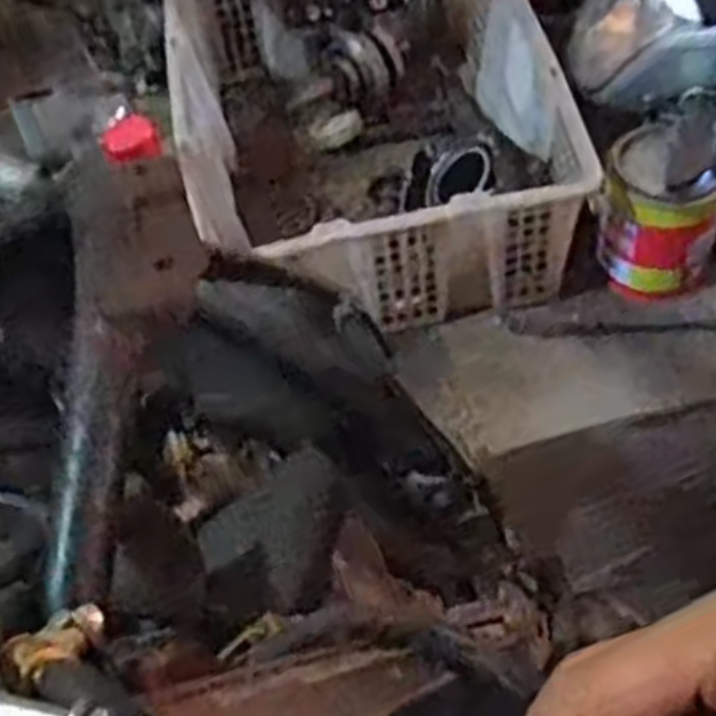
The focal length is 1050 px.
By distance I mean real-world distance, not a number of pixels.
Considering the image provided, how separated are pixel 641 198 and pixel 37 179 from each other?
604 mm

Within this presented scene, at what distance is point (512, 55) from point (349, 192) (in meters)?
0.22

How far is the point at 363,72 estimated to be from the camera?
3.798 feet

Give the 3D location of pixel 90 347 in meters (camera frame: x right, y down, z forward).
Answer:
(-0.073, -0.003, 0.287)

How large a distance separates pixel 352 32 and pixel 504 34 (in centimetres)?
18.6

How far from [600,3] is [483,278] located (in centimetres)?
31.1

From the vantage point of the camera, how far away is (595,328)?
1.00 meters

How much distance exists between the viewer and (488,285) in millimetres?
991

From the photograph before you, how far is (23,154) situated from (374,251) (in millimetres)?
399

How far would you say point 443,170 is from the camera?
3.316 ft

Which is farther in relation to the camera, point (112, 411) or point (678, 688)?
point (112, 411)

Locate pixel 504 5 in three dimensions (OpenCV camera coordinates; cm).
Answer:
(14.8, -35.7, 107.1)

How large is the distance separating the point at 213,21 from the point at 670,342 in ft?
2.11

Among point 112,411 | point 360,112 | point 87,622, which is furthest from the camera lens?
point 360,112

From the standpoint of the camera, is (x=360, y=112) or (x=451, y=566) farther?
(x=360, y=112)

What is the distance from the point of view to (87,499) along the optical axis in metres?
0.28

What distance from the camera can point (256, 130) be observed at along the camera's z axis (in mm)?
1233

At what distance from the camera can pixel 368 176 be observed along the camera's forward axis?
3.726 ft

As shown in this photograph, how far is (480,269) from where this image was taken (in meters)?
0.98

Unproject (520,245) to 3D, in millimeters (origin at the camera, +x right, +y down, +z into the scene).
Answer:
(147, -102, 949)

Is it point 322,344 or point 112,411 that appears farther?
point 322,344

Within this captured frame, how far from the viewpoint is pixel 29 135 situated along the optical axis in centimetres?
106.5

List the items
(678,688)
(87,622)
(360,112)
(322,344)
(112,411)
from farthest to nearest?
(360,112)
(322,344)
(112,411)
(87,622)
(678,688)
